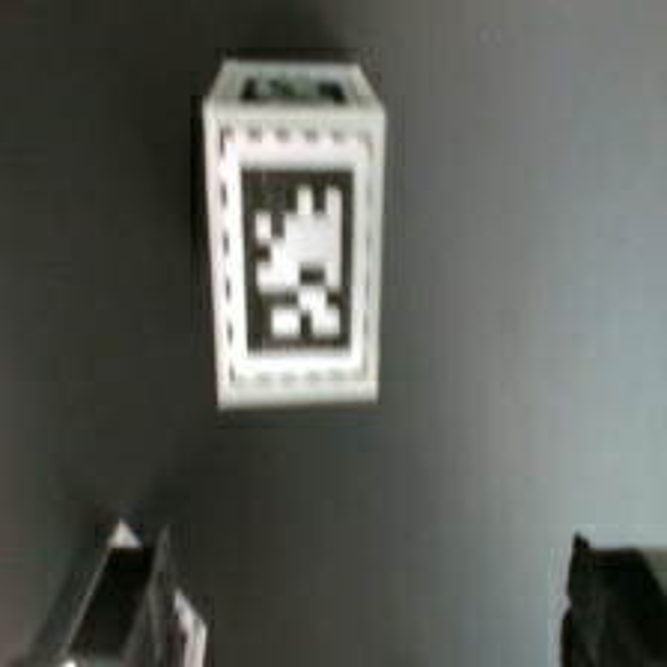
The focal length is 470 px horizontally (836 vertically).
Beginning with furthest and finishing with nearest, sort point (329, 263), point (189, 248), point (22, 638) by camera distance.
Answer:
1. point (22, 638)
2. point (189, 248)
3. point (329, 263)

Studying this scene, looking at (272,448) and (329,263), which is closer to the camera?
(329,263)

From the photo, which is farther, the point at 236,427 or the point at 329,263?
the point at 236,427

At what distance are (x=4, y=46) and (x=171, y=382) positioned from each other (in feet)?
0.18

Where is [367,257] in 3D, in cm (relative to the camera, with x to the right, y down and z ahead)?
(0.5, -0.7, 8.5)

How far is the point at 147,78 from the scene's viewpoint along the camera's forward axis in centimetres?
10.4

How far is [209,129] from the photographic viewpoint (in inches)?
3.05

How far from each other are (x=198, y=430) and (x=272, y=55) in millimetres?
58

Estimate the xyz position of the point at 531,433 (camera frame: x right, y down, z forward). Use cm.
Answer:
(5.5, 1.7, 13.5)

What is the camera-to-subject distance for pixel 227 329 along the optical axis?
0.281ft

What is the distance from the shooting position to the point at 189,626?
0.13 metres

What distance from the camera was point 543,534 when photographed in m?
0.14

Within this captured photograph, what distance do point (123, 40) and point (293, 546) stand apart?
8.5 centimetres

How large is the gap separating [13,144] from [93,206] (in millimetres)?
18

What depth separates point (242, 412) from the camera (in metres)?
0.12

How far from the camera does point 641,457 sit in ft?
0.46

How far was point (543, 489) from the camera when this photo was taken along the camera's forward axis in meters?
0.14

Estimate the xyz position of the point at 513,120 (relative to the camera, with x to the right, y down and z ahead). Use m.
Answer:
(0.042, -0.028, 0.114)

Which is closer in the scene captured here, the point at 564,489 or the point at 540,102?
the point at 540,102

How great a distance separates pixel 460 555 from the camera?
14.3cm

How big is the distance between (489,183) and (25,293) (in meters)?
0.11

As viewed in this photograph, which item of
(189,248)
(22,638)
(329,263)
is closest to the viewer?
(329,263)

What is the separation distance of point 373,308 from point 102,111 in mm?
66
